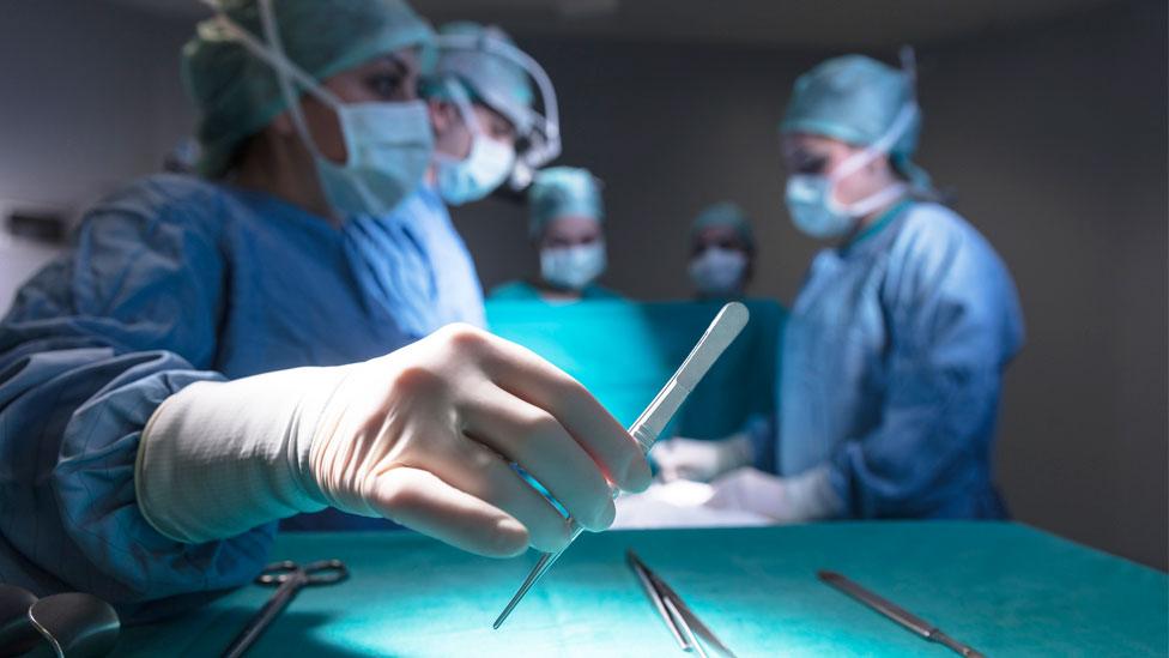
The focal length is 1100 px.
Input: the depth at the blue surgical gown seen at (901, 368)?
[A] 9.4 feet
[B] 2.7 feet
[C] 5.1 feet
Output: [C] 5.1 feet
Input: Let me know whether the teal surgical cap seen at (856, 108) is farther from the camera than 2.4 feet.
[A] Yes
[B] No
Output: [A] Yes
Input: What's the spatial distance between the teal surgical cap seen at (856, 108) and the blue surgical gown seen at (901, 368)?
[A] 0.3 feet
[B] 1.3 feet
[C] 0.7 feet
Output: [B] 1.3 feet
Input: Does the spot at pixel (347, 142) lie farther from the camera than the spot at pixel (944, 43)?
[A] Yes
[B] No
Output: [B] No
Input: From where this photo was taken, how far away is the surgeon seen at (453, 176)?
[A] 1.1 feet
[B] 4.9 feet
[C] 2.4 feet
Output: [B] 4.9 feet
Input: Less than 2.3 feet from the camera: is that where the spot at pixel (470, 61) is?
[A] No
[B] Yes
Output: [A] No
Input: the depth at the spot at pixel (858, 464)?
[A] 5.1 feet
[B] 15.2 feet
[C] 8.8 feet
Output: [A] 5.1 feet
